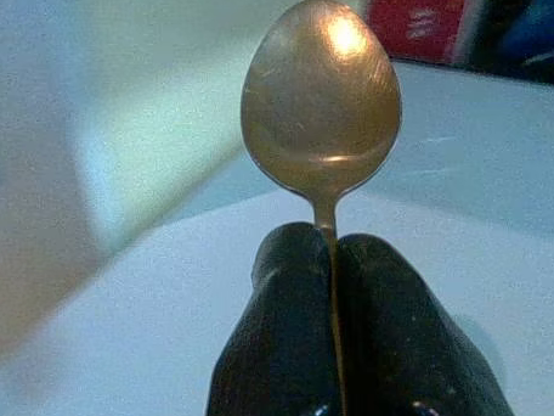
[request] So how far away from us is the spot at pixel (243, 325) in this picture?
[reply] Roughly 6.9 centimetres.
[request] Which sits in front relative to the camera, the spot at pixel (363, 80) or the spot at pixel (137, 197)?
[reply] Looks like the spot at pixel (363, 80).
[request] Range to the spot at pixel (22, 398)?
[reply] 20.6 centimetres.
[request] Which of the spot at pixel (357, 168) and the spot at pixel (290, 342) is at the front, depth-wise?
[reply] It's the spot at pixel (290, 342).
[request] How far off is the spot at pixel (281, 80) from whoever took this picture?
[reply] Somewhere near 12.6 centimetres.
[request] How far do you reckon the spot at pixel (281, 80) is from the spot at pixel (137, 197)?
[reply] Roughly 22.4 centimetres.
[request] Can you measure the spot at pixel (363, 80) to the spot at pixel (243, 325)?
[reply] Looks like 7.9 centimetres.
